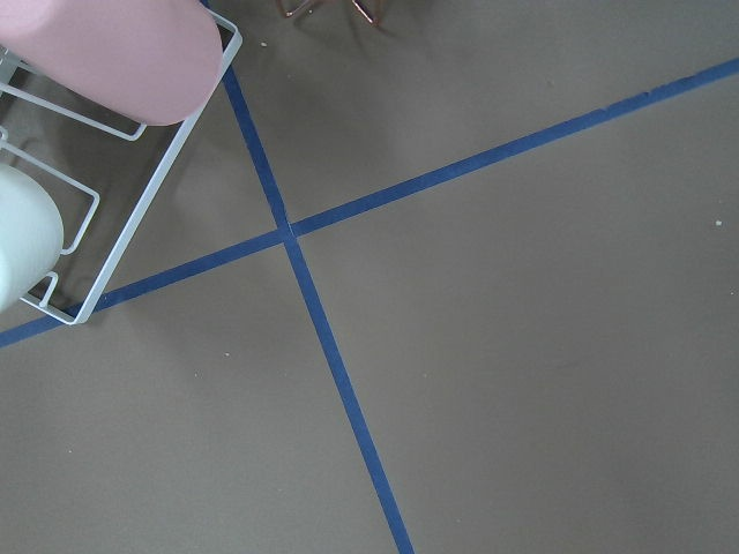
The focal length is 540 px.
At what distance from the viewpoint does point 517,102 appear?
1.214 feet

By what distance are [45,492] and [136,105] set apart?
277 mm

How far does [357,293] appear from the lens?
0.37 metres

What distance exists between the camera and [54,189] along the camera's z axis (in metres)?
0.37

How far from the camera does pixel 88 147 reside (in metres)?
0.37

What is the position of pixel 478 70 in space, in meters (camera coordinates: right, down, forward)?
(0.075, -0.144, 0.370)

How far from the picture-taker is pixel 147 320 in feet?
1.22

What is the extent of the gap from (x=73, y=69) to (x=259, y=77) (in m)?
0.15

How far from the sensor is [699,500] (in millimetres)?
372

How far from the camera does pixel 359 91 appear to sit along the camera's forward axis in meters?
0.37

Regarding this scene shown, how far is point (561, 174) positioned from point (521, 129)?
4.2 cm

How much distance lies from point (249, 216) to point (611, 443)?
11.64 inches

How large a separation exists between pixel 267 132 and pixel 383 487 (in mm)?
259

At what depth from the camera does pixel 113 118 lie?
1.211 feet

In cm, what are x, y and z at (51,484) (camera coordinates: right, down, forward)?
(-22.2, 14.2, 37.3)

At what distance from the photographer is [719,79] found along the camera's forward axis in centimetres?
37.0

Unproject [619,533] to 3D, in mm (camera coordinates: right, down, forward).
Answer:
(173, 177, 372)

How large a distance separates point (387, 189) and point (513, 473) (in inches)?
8.47
